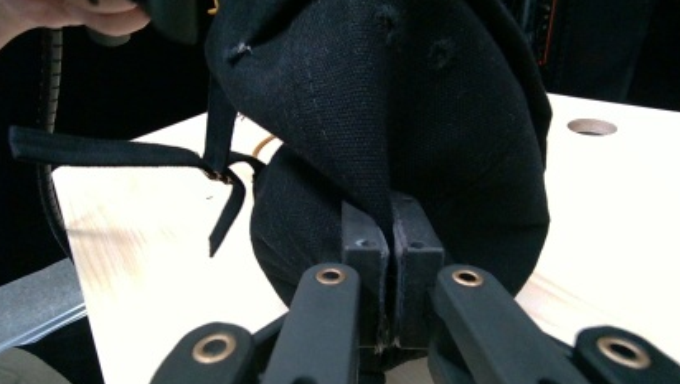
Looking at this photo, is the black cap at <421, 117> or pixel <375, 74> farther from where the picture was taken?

black cap at <421, 117>

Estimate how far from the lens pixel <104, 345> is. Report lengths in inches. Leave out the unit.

10.2

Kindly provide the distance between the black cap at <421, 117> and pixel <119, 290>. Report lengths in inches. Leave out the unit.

12.2

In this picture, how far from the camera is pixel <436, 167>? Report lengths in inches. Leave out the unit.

4.6

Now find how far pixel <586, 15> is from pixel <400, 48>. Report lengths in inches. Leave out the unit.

69.5

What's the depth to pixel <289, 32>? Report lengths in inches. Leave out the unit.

3.6

